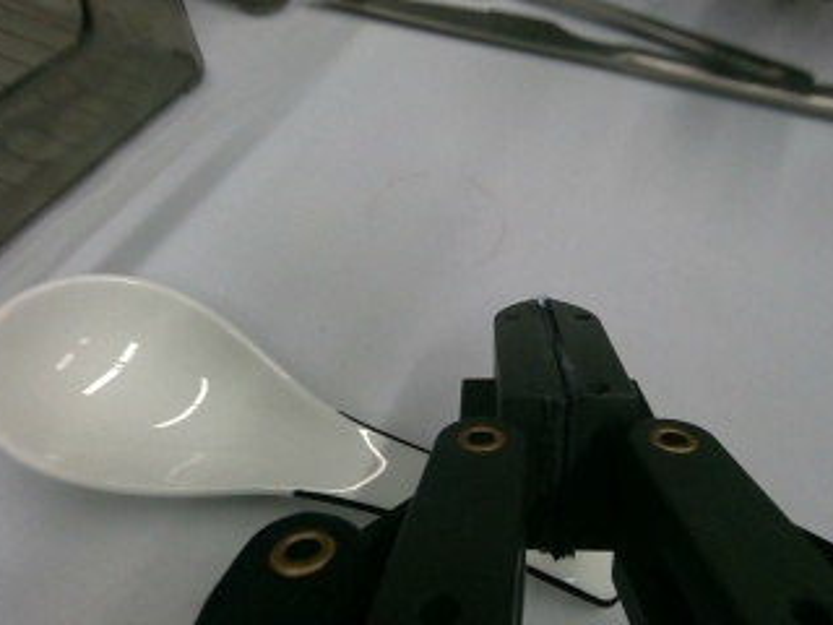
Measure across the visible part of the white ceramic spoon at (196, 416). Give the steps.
Real size ≈ 4.1 cm
Edges: (190, 495), (205, 306)
Size in pixels = √((205 - 190)² + (495 - 306)²) = 190 px
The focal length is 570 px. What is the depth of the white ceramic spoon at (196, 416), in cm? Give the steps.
Depth = focal length · real size / size in pixels = 570 · 4.1 / 190 = 12.3 cm
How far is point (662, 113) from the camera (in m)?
0.20
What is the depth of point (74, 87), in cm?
14.2
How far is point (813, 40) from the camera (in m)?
0.24
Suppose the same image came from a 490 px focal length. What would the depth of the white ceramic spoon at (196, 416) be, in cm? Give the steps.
Depth = focal length · real size / size in pixels = 490 · 4.1 / 190 = 10.6 cm
